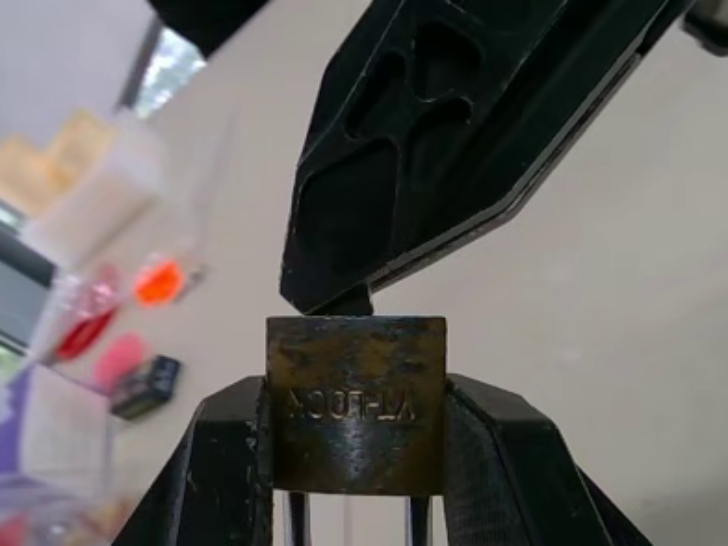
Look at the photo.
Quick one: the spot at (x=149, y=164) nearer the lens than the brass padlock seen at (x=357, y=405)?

No

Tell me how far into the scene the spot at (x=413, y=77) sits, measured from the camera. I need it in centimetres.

8.7 cm

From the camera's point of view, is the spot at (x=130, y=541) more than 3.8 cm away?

Yes

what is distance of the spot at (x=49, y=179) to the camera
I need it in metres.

0.582 m

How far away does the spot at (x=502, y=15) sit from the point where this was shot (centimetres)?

8.3 cm

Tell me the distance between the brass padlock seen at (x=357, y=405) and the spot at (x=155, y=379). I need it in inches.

12.4 in

